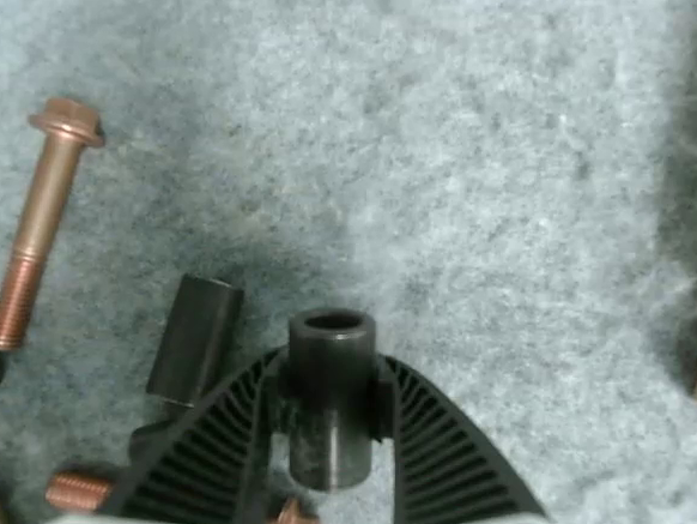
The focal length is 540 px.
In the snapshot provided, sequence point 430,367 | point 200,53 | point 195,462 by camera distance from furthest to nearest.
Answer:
1. point 200,53
2. point 430,367
3. point 195,462

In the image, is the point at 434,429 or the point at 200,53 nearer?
the point at 434,429

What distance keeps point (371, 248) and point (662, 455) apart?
0.311 ft

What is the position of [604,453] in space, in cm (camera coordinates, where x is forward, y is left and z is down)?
(14.2, -6.8, 5.1)

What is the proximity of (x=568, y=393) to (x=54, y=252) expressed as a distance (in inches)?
5.95

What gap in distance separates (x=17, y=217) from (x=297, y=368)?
4.24 inches

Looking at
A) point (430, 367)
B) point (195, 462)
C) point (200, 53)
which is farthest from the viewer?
point (200, 53)

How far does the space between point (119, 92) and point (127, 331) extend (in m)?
0.075

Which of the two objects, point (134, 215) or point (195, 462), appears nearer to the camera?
point (195, 462)

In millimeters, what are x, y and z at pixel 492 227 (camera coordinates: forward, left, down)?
(154, -42, -10)

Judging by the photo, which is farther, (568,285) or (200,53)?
(200,53)

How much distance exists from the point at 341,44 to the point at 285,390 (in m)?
0.110

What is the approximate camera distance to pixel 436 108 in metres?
0.163

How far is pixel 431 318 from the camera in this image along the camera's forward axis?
150 mm

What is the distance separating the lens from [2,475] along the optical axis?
15.0 centimetres

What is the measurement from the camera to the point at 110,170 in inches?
6.51

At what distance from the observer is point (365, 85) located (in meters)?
0.166

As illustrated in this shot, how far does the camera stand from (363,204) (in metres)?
0.158

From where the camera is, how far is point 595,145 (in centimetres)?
15.8

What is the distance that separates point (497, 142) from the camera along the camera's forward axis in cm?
16.0

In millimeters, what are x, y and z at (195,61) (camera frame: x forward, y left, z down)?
(172, 48, -63)

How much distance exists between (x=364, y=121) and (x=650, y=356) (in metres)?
0.105

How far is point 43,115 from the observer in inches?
6.11
